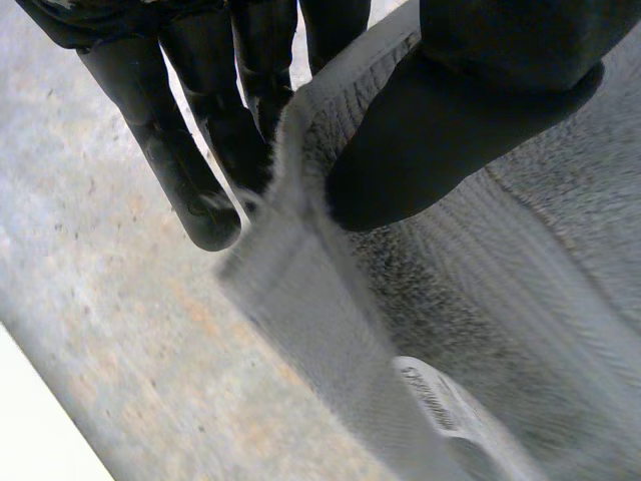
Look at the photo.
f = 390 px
Input: What's the length of the vector from pixel x=7, y=200 to pixel x=133, y=323?
A) 17 cm
B) 49 cm
C) 29 cm
D) 85 cm
Output: C
Input: What's the spatial distance between pixel x=287, y=381 and pixel x=205, y=332?
A) 7 cm
B) 14 cm
Output: B
Input: In the actual world, pixel x=147, y=273 is how far from pixel x=105, y=159?
A) 55 cm
B) 91 cm
C) 20 cm
D) 33 cm
Output: C
Input: What's the z-distance of pixel x=147, y=273 from the camera?
A) 82 cm
B) 116 cm
C) 58 cm
D) 162 cm
Output: C
Input: I want to know how far pixel x=287, y=381 is from the camera.
A) 83 cm
B) 128 cm
C) 54 cm
D) 35 cm
Output: C
Input: Tell me the distance from the viewpoint to pixel x=114, y=415.
A) 54 cm
B) 30 cm
Output: A
Input: How far away does pixel x=133, y=323 sit from the point where this was shot?
A) 57 cm
B) 36 cm
Output: A
